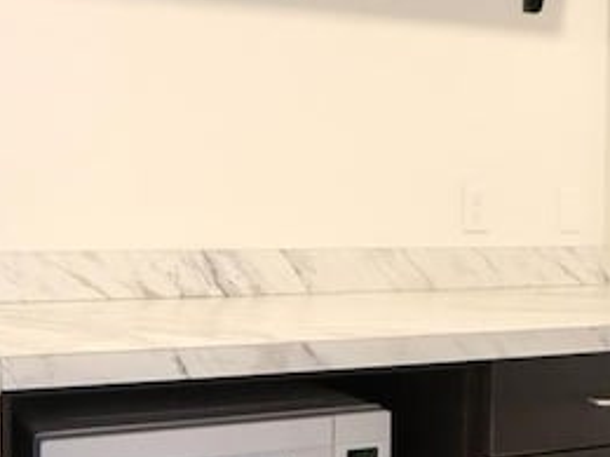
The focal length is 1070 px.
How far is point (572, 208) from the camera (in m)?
2.346
